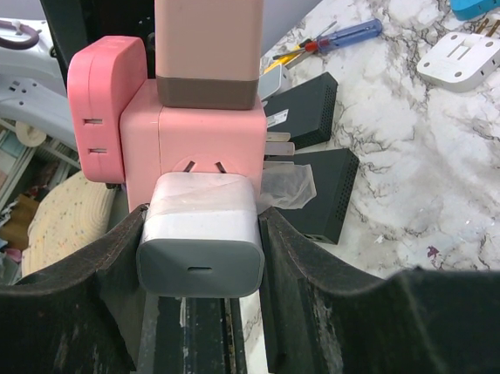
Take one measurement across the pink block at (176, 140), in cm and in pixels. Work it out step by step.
Real span: about 5.6 cm
Edges: (122, 147), (266, 131)
Span in pixels = sqrt((266 - 122)^2 + (147 - 131)^2) = 145 px
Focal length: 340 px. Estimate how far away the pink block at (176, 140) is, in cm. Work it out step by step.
Distance = focal length * real span / span in pixels = 340 * 5.6 / 145 = 13.1 cm
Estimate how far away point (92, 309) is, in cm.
7.1
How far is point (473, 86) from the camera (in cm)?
31.8
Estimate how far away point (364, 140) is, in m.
0.386
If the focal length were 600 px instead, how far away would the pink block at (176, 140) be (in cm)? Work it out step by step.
Distance = focal length * real span / span in pixels = 600 * 5.6 / 145 = 23.2 cm
